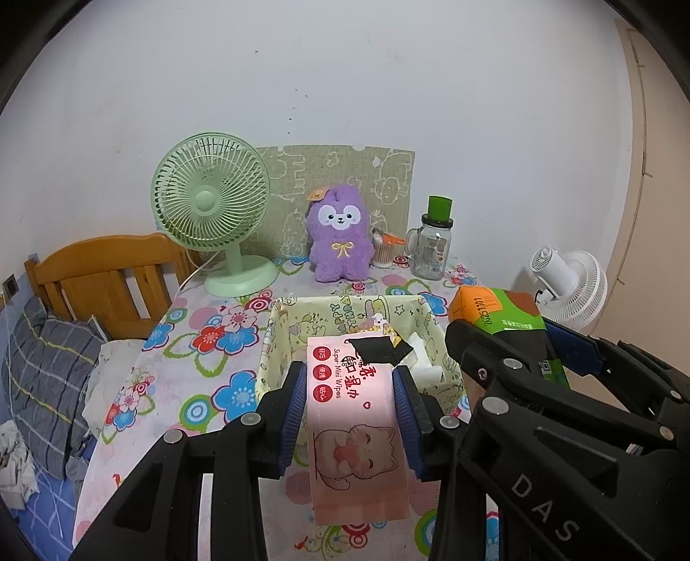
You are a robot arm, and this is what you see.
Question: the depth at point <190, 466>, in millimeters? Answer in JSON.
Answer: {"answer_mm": 56}

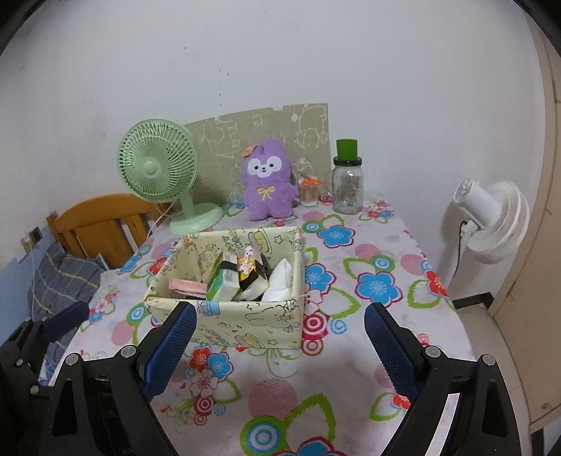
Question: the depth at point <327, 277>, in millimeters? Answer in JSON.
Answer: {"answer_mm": 376}

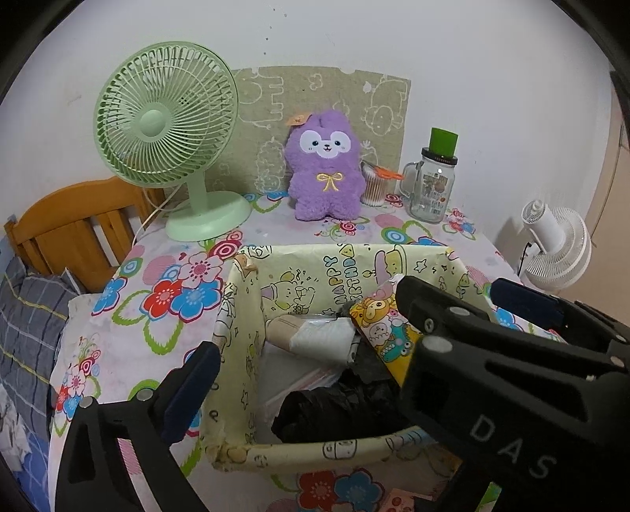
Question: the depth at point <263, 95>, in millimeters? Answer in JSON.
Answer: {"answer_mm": 375}

